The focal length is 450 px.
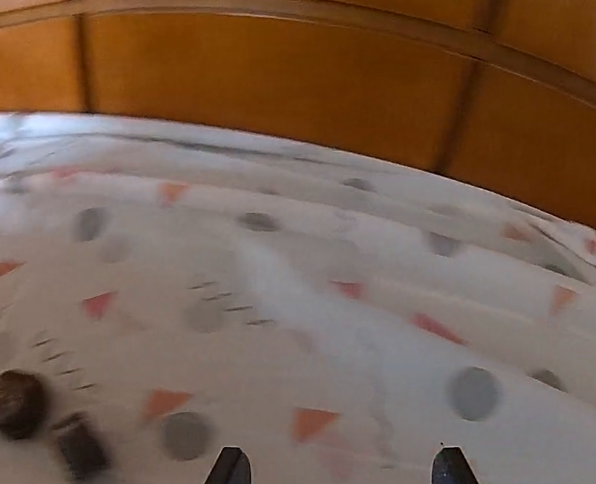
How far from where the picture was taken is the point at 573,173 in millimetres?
374

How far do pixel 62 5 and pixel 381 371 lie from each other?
0.487m

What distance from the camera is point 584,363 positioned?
10.85 inches

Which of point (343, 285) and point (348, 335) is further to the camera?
point (343, 285)

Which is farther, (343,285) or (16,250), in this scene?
(16,250)

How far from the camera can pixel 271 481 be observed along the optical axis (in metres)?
0.203

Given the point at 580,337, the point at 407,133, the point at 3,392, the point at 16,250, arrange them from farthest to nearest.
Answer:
the point at 407,133 → the point at 16,250 → the point at 580,337 → the point at 3,392

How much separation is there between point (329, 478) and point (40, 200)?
12.80 inches

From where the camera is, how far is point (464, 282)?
307mm

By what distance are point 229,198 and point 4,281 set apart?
0.190 meters

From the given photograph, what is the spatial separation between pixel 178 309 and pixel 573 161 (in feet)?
1.219

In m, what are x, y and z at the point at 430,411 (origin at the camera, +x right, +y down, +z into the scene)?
(0.076, 0.096, 0.234)

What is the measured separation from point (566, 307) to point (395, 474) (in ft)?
0.643

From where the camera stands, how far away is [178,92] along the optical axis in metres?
0.431

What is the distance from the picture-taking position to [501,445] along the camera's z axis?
21.2cm

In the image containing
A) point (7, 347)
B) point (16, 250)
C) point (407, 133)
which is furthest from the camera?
point (407, 133)

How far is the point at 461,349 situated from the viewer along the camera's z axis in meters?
0.241

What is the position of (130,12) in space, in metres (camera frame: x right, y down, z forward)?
(-0.170, -0.239, 0.388)

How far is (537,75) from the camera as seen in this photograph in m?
0.337

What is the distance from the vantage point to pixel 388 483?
0.671 feet

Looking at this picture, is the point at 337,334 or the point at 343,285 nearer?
the point at 337,334

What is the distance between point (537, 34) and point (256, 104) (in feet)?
0.868

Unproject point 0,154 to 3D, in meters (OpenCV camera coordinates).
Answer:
(-0.352, -0.124, 0.441)
